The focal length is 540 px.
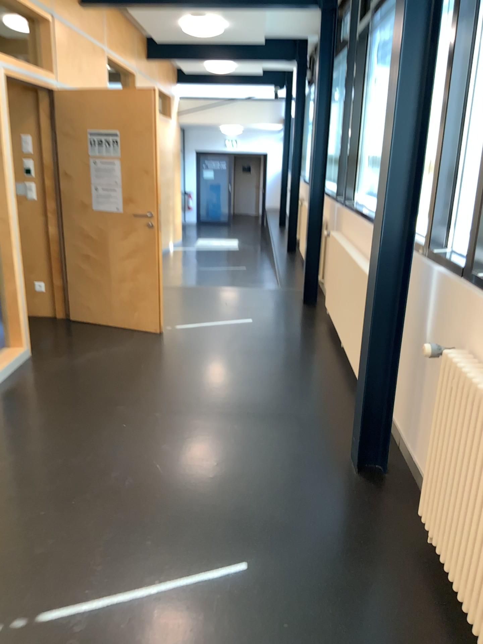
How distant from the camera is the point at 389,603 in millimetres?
1947

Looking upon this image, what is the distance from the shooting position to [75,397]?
3.48 metres

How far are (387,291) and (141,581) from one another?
5.27 feet

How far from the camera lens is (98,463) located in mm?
2760

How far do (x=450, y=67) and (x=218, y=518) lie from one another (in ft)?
7.58

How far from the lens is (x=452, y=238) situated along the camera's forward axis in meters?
2.61

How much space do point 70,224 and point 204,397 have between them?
2.25m

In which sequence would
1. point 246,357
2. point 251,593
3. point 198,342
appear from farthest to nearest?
point 198,342
point 246,357
point 251,593

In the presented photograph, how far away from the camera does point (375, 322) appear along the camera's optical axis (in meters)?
2.56

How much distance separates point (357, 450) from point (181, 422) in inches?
41.4

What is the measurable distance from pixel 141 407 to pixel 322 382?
129 centimetres

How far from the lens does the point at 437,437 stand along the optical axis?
2.08 metres

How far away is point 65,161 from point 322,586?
3.97 metres

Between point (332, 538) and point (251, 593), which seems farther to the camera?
point (332, 538)

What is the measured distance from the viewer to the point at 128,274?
15.6 ft

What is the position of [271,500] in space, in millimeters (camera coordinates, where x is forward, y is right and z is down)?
(2508, 146, 867)

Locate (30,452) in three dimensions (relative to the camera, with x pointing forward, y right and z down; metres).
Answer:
(2.84, -1.11, 0.73)

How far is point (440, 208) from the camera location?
2.70m

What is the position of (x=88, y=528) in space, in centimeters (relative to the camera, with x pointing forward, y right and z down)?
(228, -65, 90)

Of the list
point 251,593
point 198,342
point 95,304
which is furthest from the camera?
point 95,304

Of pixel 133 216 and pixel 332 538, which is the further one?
pixel 133 216

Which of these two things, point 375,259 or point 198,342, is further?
point 198,342

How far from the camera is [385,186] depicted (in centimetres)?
243
